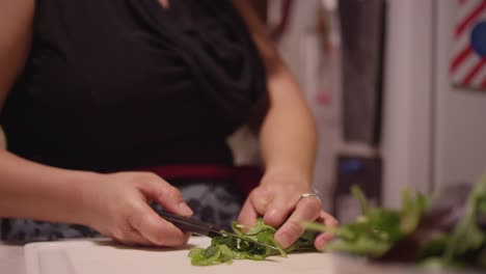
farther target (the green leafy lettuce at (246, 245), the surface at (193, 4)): surface at (193, 4)
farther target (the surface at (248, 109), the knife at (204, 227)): surface at (248, 109)
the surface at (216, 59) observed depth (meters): 1.228
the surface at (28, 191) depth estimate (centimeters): 98.1
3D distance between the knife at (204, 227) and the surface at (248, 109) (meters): 0.372
